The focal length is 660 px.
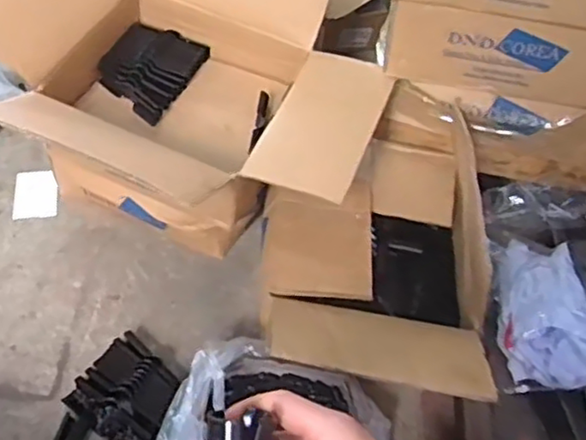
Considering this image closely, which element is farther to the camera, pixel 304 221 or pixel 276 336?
pixel 304 221

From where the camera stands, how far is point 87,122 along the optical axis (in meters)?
0.817

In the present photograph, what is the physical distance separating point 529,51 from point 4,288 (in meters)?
0.812

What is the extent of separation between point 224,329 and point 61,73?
0.436 m

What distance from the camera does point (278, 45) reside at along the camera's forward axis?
101.2cm

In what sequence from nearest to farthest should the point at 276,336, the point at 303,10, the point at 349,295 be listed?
1. the point at 276,336
2. the point at 349,295
3. the point at 303,10

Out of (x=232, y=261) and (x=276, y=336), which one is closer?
(x=276, y=336)

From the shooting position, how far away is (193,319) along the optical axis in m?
0.996

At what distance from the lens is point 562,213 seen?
3.347ft

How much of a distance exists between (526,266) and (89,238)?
0.658 metres

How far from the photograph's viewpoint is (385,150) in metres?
1.064

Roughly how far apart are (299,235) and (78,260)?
350mm

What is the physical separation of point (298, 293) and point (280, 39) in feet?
1.294

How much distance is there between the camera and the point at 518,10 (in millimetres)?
803

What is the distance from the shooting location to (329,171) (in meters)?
0.831

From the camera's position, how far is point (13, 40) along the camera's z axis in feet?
2.856

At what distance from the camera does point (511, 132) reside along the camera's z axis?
959 mm

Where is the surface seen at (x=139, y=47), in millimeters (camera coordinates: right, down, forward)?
(-246, -275, 1029)

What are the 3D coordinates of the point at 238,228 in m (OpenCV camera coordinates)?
(-0.085, 0.012, 1.031)

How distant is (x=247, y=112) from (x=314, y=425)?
65.0cm

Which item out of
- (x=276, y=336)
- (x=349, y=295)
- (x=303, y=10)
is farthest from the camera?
(x=303, y=10)

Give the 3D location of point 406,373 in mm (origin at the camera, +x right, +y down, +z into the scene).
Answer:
(128, 172, 776)

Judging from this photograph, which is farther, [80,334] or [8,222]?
[8,222]
